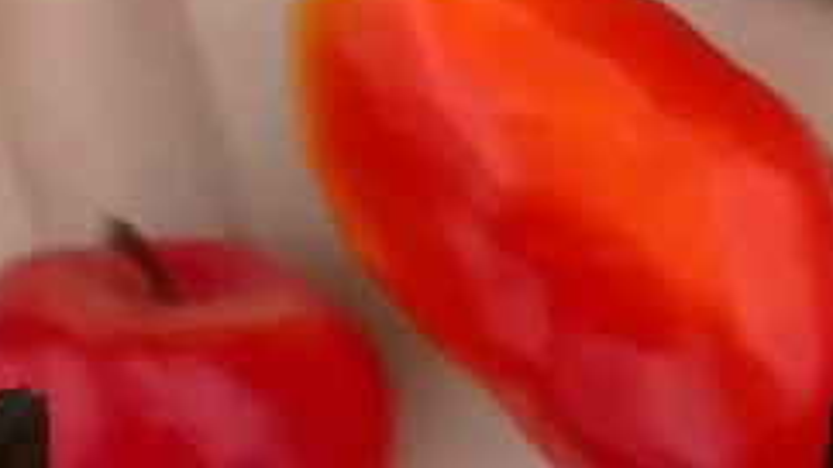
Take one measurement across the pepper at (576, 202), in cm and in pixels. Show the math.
Actual size: about 5.9 cm
Edge pixels: (437, 342), (724, 55)
Size in the image = sqrt((724 - 437)^2 + (342 - 55)^2) = 406 px
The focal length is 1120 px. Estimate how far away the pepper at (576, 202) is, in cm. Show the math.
Distance from the camera = focal length * actual size / size in the image = 1120 * 5.9 / 406 = 16.3 cm
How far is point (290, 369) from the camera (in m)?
0.170
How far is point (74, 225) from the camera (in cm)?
23.4
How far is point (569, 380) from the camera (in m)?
0.157
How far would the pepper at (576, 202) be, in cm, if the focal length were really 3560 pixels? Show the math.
Distance from the camera = focal length * actual size / size in the image = 3560 * 5.9 / 406 = 51.7 cm
